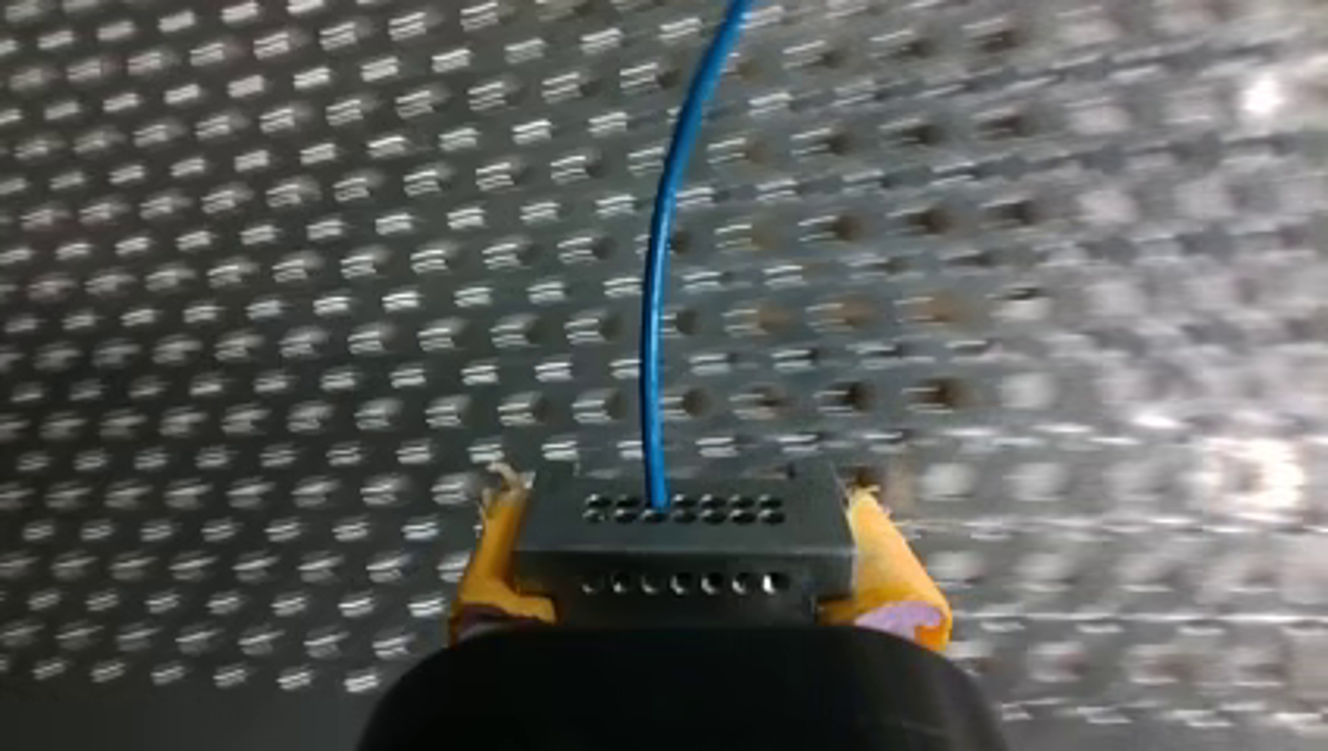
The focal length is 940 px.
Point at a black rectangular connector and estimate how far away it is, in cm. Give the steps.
Location: (725, 558)
Edges: (515, 544), (853, 544)
Apparent size = 853 - 515 = 338 px
Physical size ≈ 4.2 cm
Distance = focal length × physical size / apparent size = 940 × 4.2 / 338 = 11.7 cm
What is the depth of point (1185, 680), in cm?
20.3
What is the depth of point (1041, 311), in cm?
20.9
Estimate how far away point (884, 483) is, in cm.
21.7
